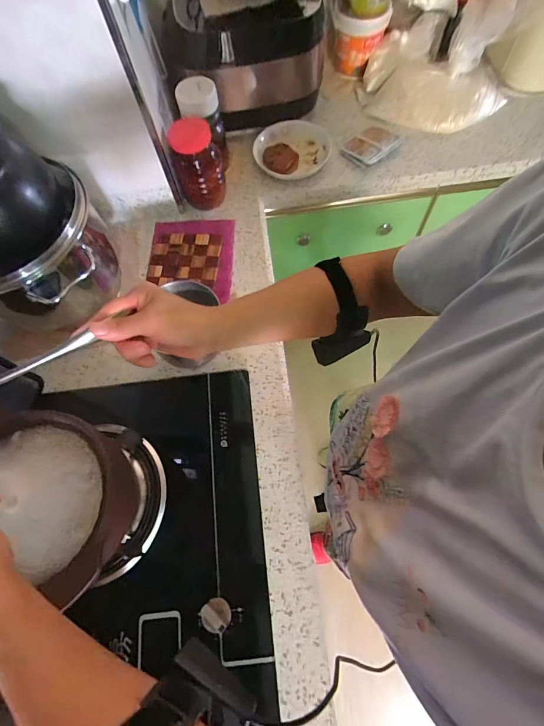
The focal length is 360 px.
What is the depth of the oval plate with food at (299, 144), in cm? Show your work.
Opposite edges: (252, 150), (331, 150)
Physical size: about 18.1 cm
Size in pixels = 331 - 252 = 79 px
Distance from the camera = focal length * physical size / size in pixels = 360 * 18.1 / 79 = 82.5 cm
